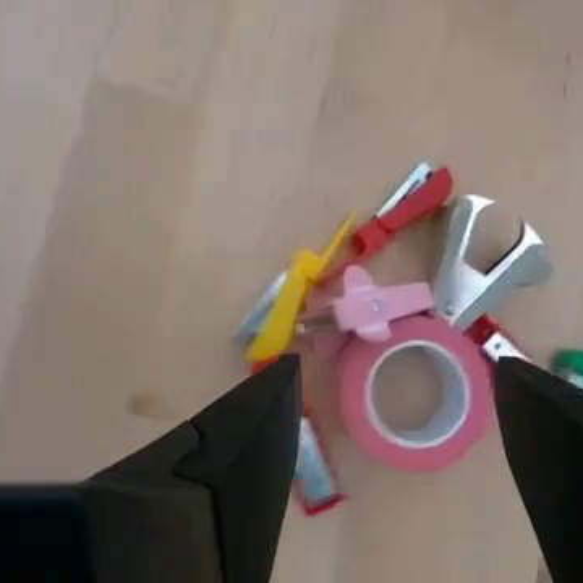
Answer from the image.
With respect to the pink stapler, the stapler remover is positioned to the right in the frame.
For the pink stapler versus the pink tape in the camera frame, the vertical direction is up.
The way the stapler remover must go, vertically in the frame, to land at the pink tape is down.
